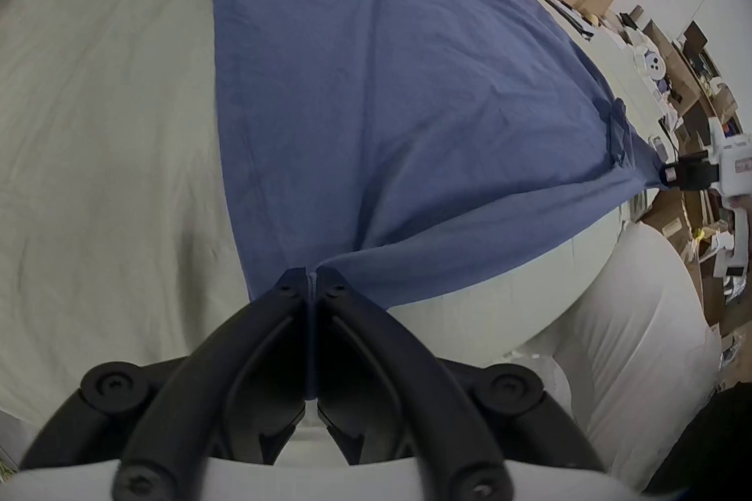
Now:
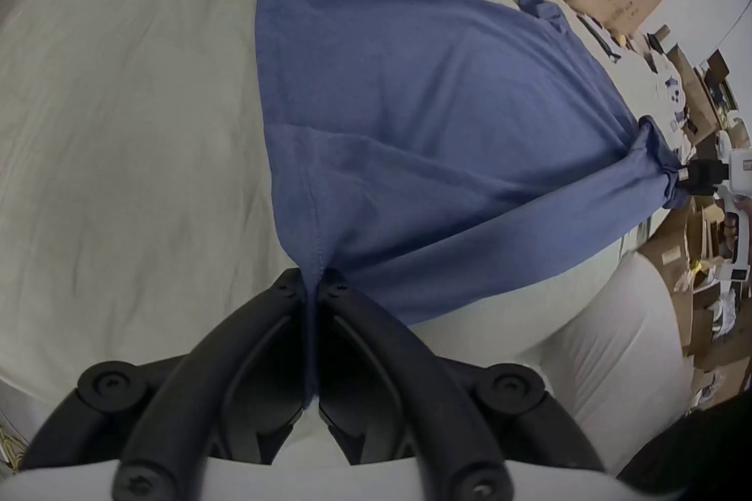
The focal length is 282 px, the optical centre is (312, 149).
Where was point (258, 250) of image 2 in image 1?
[201, 237]
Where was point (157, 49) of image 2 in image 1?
[111, 50]
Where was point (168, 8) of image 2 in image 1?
[124, 13]
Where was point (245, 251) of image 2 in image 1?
[187, 238]
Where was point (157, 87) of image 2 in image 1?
[108, 83]
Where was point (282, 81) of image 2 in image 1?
[229, 64]
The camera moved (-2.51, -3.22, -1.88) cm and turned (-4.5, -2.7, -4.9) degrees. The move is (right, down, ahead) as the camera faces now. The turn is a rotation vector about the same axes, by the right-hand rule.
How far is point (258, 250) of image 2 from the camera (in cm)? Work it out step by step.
Same point in image 1: (201, 237)
Lens distortion: too large to triangulate
Estimated depth ≈ 17.3 cm
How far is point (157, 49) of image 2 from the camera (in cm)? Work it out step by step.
Same point in image 1: (111, 50)
Lens distortion: too large to triangulate
Estimated depth ≈ 23.5 cm
